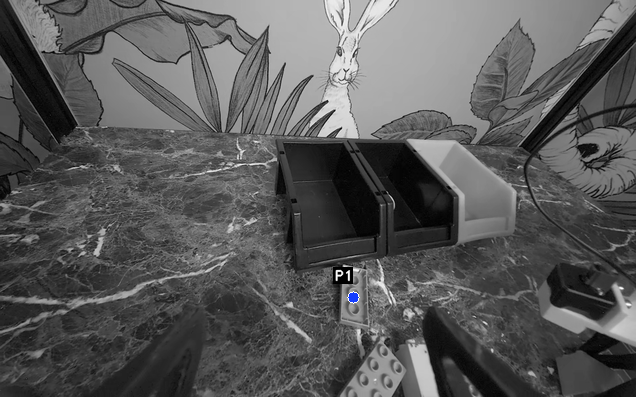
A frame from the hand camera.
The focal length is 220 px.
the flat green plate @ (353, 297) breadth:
3.3 centimetres.
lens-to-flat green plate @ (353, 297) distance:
26.5 centimetres.
